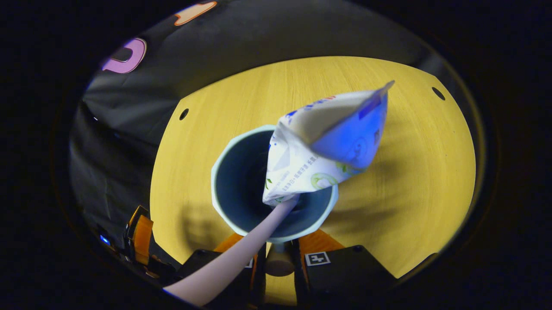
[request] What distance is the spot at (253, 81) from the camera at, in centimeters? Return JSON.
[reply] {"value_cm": 30.8}
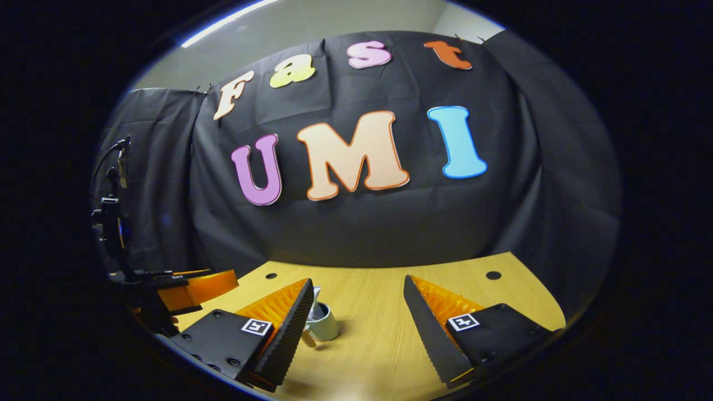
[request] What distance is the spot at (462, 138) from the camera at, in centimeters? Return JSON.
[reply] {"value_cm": 50.3}
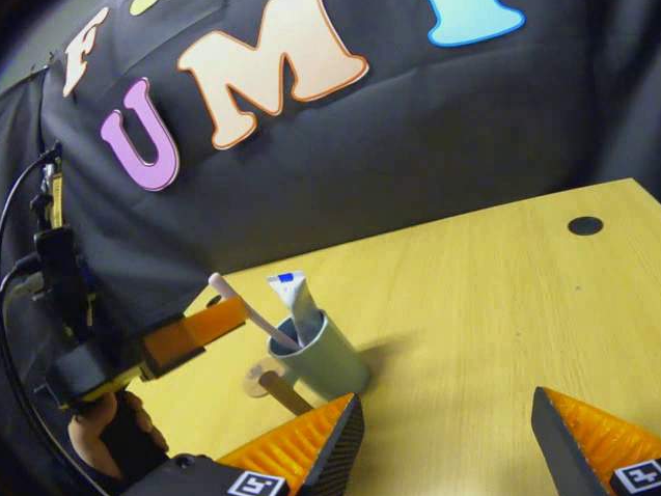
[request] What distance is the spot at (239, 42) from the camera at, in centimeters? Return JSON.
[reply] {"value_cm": 56.0}
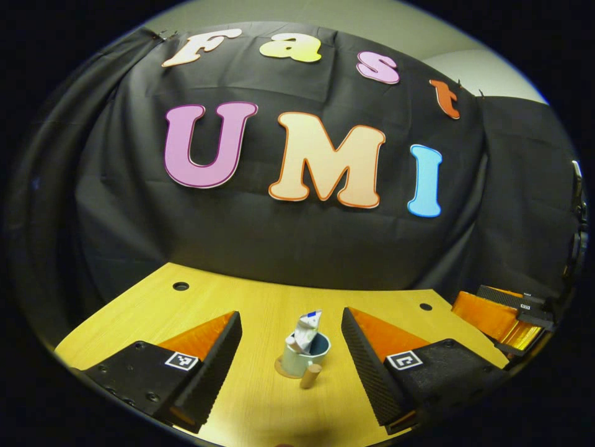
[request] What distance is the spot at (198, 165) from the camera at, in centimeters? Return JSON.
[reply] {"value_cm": 51.3}
